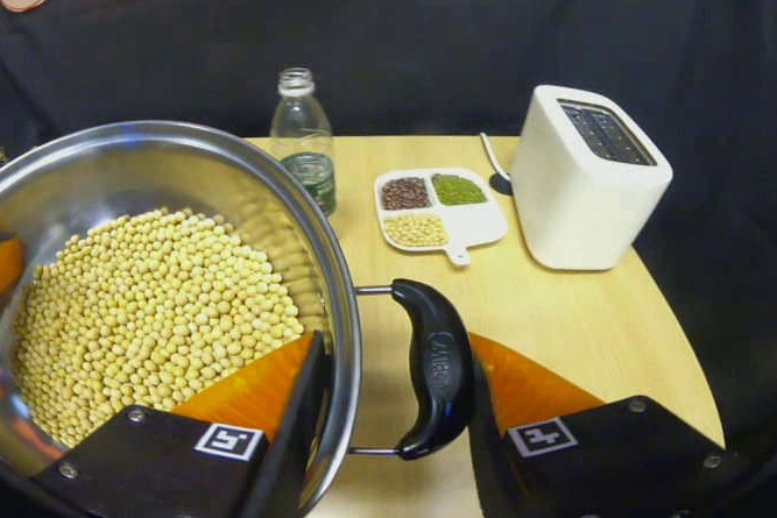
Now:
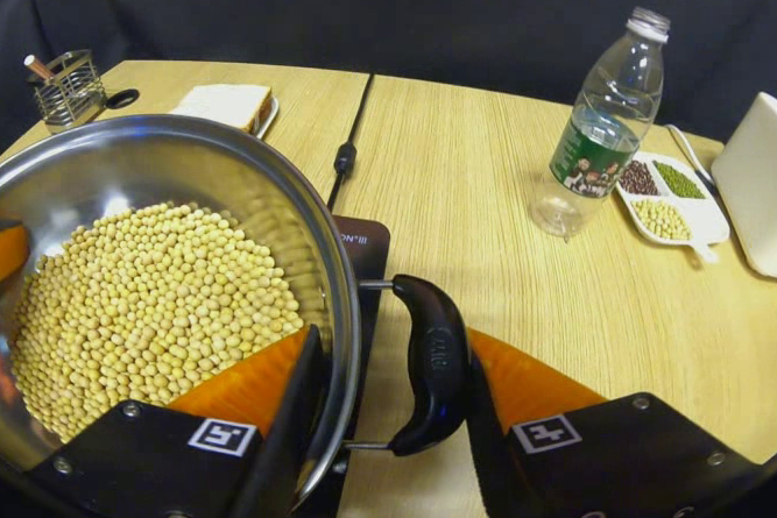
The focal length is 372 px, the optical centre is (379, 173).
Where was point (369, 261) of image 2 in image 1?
hidden
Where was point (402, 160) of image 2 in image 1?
hidden
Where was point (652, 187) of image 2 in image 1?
[423, 200]
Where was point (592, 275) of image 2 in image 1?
hidden
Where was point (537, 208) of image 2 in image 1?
hidden
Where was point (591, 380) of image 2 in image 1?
hidden
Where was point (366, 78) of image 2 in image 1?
hidden
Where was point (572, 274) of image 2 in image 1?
hidden
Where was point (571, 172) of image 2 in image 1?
hidden
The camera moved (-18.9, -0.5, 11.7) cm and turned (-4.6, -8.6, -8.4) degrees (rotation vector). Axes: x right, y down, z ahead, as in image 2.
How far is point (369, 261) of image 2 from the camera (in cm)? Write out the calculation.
Match in image 1: hidden, so can't triangulate
Estimated depth ~ 21.3 cm
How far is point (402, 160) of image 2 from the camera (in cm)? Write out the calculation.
Match in image 1: hidden, so can't triangulate
Estimated depth ~ 37.4 cm
